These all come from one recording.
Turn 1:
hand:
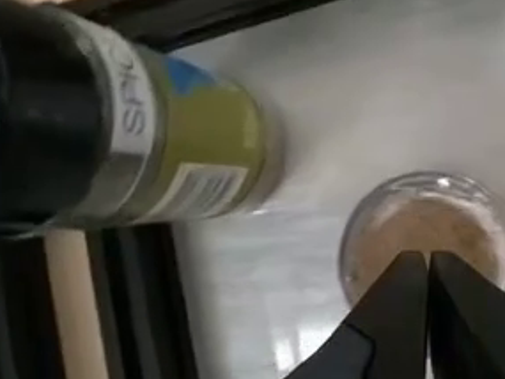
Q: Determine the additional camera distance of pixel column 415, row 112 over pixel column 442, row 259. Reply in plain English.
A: The difference in camera distance, pixel column 415, row 112 minus pixel column 442, row 259, is 7.1 centimetres.
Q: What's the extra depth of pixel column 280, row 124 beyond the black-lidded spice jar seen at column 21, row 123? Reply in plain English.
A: The depth of pixel column 280, row 124 exceeds that of the black-lidded spice jar seen at column 21, row 123 by 8.2 centimetres.
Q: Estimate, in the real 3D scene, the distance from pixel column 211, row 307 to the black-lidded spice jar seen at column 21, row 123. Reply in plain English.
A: The real-world distance between pixel column 211, row 307 and the black-lidded spice jar seen at column 21, row 123 is approximately 10.9 centimetres.
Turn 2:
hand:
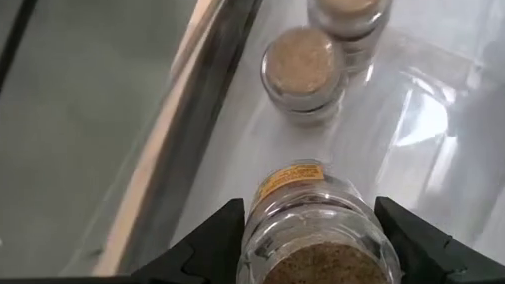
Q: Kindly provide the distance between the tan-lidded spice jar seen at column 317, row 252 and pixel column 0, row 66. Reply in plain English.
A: The Euclidean distance from the tan-lidded spice jar seen at column 317, row 252 to pixel column 0, row 66 measures 177.7 centimetres.
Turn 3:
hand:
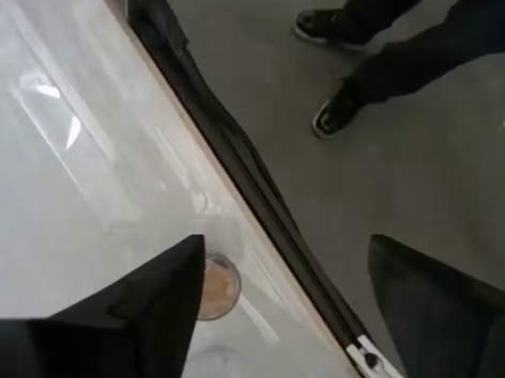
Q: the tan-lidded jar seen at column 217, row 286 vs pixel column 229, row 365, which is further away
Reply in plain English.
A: Of the tan-lidded jar seen at column 217, row 286 and pixel column 229, row 365, the camera is farther from pixel column 229, row 365.
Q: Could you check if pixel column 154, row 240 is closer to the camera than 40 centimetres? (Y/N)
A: Y.
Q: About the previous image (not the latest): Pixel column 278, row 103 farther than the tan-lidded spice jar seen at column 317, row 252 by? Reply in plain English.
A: Behind the tan-lidded spice jar seen at column 317, row 252, at a greater camera distance, sits pixel column 278, row 103, by 8.7 centimetres.
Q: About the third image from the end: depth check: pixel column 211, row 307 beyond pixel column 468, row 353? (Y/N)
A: Y.
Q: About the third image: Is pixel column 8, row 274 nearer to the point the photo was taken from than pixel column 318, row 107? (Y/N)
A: Y.
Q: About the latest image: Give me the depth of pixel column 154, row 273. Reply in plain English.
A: Pixel column 154, row 273 lies at roughly 7.6 centimetres from the camera.
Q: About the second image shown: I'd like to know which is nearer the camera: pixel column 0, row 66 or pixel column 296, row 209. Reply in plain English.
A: Comparing how far pixel column 0, row 66 and pixel column 296, row 209 are from the camera, the nearer is pixel column 296, row 209.
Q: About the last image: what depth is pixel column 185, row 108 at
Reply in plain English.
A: The z-distance from the camera to pixel column 185, row 108 is 25.9 centimetres.
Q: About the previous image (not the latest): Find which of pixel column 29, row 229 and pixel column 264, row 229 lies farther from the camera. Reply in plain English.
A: When pixel column 29, row 229 and pixel column 264, row 229 are compared by camera distance, the farther is pixel column 29, row 229.
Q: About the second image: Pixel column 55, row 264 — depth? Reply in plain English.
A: The picture puts pixel column 55, row 264 at a depth of 123.6 centimetres.
